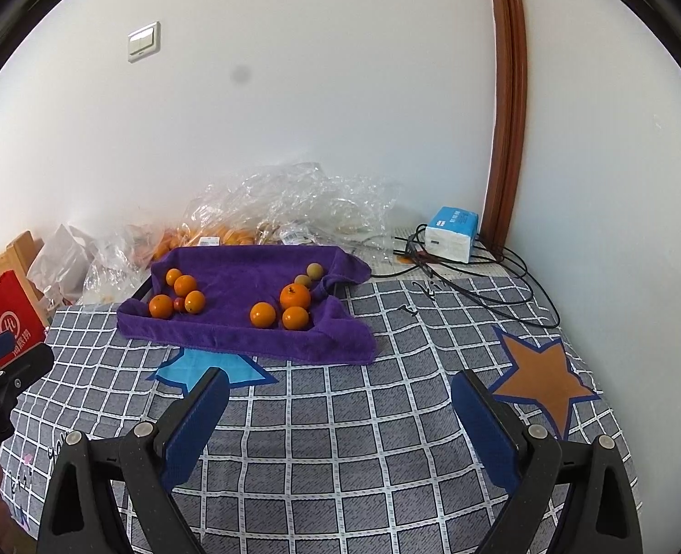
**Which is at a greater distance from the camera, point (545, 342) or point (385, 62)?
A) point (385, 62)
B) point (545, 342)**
A) point (385, 62)

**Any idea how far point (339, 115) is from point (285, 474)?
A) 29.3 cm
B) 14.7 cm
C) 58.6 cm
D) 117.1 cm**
C) 58.6 cm

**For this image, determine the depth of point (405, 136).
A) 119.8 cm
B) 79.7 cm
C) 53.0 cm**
C) 53.0 cm

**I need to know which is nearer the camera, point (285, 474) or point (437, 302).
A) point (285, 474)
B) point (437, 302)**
A) point (285, 474)

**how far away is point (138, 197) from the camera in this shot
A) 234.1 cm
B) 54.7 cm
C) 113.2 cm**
B) 54.7 cm

